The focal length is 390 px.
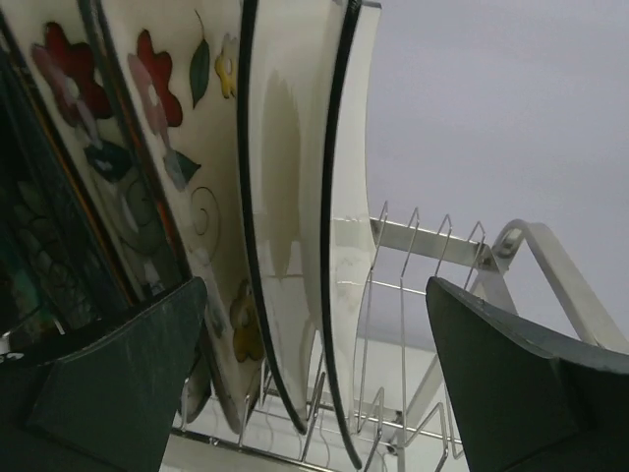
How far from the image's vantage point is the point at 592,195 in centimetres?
56.0

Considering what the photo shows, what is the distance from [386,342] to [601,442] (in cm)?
71.2

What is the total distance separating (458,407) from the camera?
118mm

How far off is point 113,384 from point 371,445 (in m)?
0.557

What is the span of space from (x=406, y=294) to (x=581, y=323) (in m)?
0.471

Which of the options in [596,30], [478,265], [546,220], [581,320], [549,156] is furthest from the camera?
[546,220]

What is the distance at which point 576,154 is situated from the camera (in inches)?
21.09

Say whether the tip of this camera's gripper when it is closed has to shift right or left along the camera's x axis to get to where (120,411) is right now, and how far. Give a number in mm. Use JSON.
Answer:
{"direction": "left", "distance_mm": 44}

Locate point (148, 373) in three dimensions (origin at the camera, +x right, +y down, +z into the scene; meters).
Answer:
(-0.046, 0.036, 0.104)

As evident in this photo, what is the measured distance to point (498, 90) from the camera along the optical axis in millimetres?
509

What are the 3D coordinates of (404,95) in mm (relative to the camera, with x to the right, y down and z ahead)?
(120, -200, 526)

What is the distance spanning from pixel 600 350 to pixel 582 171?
58.0 centimetres

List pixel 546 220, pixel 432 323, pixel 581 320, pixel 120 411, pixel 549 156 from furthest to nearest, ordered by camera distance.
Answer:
pixel 546 220
pixel 549 156
pixel 581 320
pixel 432 323
pixel 120 411

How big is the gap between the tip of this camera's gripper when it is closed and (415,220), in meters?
0.490

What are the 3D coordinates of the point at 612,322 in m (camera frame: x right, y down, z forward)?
(0.174, 0.047, 0.224)

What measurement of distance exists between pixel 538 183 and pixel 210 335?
0.558 metres

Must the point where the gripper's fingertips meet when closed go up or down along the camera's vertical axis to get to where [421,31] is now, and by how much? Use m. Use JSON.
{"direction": "up", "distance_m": 0.284}

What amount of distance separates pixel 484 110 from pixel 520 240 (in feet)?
0.841

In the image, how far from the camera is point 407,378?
26.84 inches

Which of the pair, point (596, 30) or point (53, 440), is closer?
point (53, 440)

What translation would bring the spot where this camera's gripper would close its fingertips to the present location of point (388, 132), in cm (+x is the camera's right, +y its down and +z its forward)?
(10.5, -17.4, 40.2)

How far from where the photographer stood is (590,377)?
61 mm

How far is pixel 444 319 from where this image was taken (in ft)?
0.425

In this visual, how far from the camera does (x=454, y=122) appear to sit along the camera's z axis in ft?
1.756

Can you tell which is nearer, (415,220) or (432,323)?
(432,323)

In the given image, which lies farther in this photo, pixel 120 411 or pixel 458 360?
pixel 458 360

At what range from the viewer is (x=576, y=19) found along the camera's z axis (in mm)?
459
